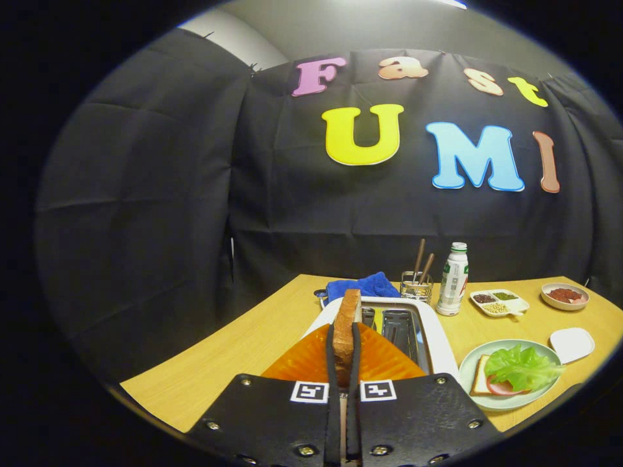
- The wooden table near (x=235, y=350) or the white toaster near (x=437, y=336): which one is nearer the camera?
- the white toaster
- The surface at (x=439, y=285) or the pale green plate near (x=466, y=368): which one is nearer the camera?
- the pale green plate near (x=466, y=368)
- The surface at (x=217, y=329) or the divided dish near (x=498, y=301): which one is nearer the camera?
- the divided dish near (x=498, y=301)
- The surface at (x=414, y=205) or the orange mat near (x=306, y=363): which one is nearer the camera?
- the orange mat near (x=306, y=363)
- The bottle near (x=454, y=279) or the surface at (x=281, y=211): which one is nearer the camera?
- the bottle near (x=454, y=279)
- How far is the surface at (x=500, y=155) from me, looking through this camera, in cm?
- 46.6 centimetres
